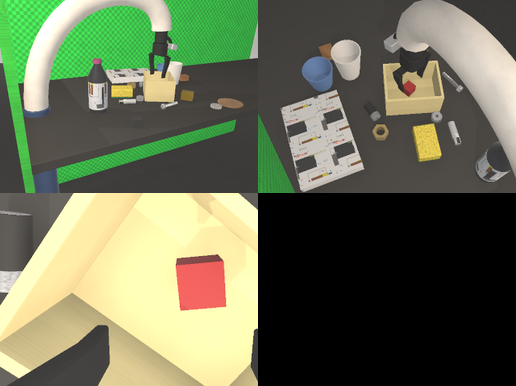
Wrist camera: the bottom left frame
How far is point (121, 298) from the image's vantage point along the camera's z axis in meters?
0.202

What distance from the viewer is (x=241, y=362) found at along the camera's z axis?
0.196m

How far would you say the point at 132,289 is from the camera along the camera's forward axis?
19.8 cm

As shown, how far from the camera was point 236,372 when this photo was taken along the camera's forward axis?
0.653ft

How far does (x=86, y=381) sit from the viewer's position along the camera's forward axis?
0.099 m
